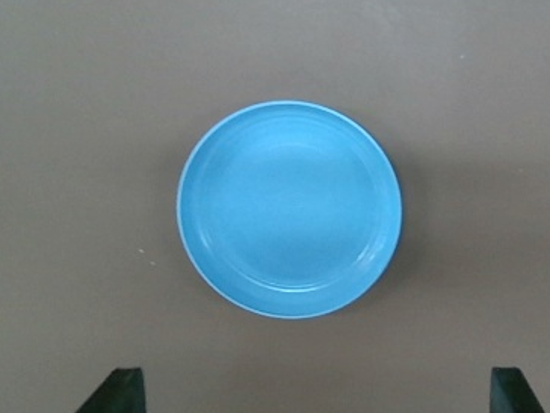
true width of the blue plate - 0.198 m
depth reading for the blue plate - 0.534 m
